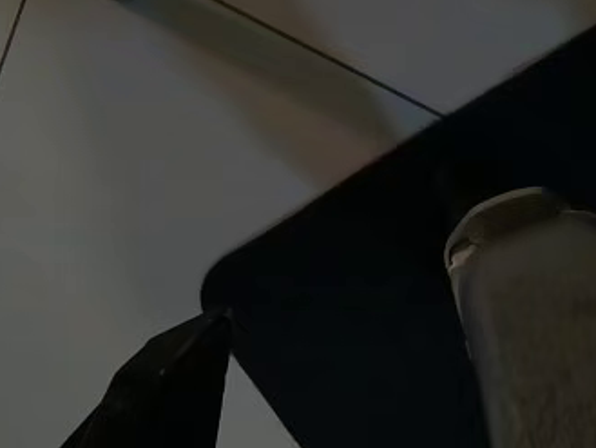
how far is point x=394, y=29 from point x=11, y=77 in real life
Close to 33.6 cm.
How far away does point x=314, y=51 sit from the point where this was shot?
Looks like 62.1 cm.
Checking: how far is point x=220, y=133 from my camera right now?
Close to 64.7 cm.
